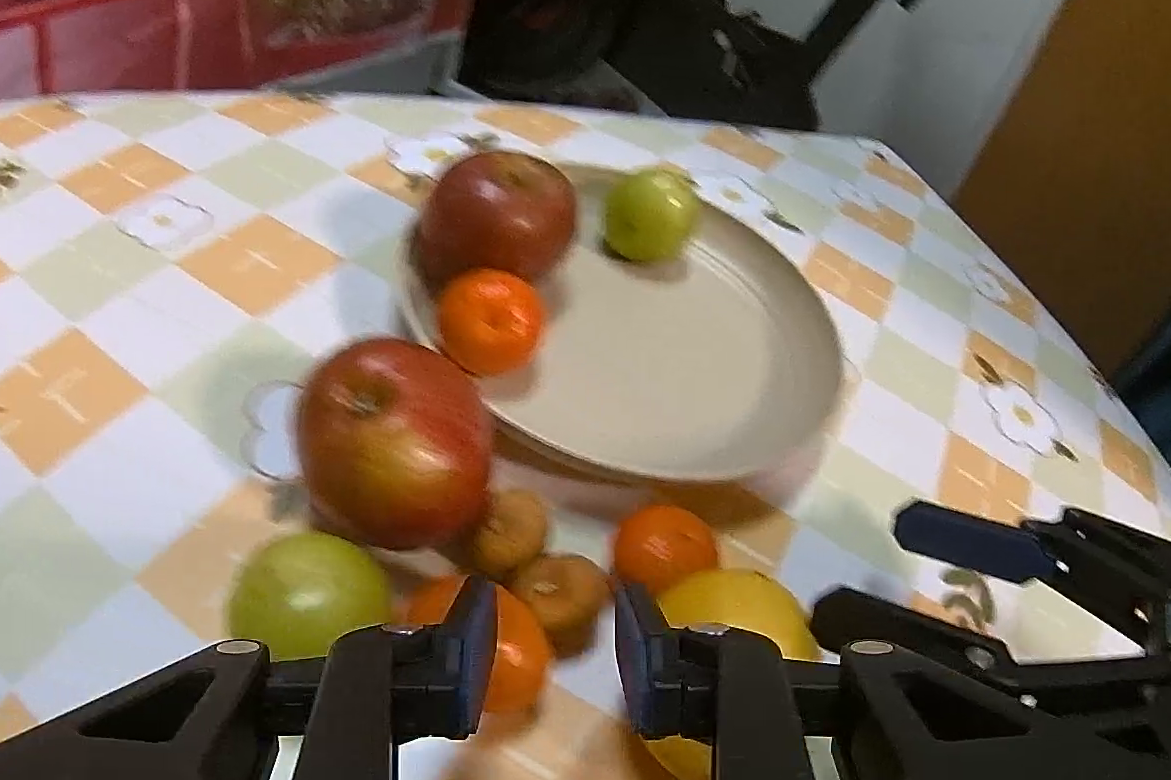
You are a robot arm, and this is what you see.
Q: For the exercise bike located at (564, 2) and the red apple located at (392, 422) to be equally far from the camera by moving only the exercise bike located at (564, 2), should the exercise bike located at (564, 2) go toward the camera or away from the camera?
A: away from the camera
B: toward the camera
A: B
Q: If the green fruit located at (308, 589) were nudged slightly to the right in the image, would the gap between it and the exercise bike located at (564, 2) in the photo shrink?
A: yes
B: no
A: A
Q: Scanning this photo from bottom to top, which of the green fruit located at (308, 589) or the red apple located at (392, 422) do you reach last?
A: the red apple
B: the green fruit
A: A
Q: Taking max over x of the image's centre point and the red apple located at (392, 422), which would be picked, the object or the centre?
A: the centre
B: the object
A: A
Q: Measuring each object's horizontal distance from the right edge of the image, which is closer, the exercise bike located at (564, 2) or the green fruit located at (308, 589)?
A: the exercise bike
B: the green fruit
A: A
Q: If the camera rolled a half turn around its lens axis, which side of the image would the red apple located at (392, 422) be on, right or left?
A: right
B: left
A: A
